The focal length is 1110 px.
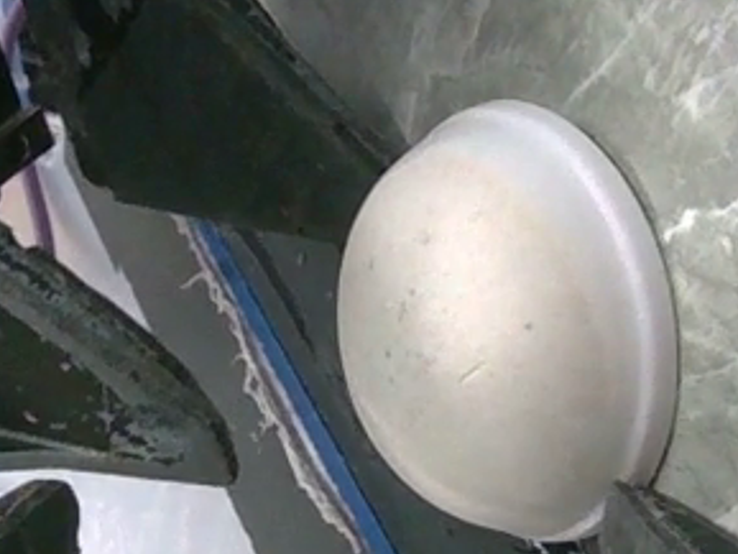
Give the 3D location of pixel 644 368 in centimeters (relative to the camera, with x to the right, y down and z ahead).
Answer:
(3.5, 1.2, 13.8)

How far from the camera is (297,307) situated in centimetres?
23.9

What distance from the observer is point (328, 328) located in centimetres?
22.7

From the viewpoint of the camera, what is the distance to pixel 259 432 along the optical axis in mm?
260

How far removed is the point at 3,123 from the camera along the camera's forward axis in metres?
0.219

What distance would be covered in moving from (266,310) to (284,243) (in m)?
0.021

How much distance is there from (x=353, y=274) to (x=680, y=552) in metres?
0.073

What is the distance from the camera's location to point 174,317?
305 mm

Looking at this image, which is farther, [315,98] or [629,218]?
[315,98]

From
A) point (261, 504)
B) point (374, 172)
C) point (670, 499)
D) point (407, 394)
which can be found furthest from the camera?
point (261, 504)

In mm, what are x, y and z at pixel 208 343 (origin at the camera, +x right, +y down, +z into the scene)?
(-41, 17, 284)

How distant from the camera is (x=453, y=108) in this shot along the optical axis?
0.179 meters

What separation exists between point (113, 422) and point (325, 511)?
8.9 centimetres

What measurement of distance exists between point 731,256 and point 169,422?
0.073 m

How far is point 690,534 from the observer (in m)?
0.116

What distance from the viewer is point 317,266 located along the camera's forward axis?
22.8 centimetres

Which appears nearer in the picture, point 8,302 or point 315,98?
point 8,302

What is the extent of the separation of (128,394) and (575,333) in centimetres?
5.8

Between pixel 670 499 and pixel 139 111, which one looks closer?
pixel 670 499

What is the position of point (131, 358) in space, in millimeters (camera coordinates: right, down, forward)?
(-30, 11, 142)

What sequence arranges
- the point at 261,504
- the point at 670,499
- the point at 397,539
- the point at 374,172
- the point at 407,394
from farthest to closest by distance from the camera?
the point at 261,504 > the point at 397,539 > the point at 374,172 > the point at 407,394 > the point at 670,499

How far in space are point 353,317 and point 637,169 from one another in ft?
0.161

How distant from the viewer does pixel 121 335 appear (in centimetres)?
14.2
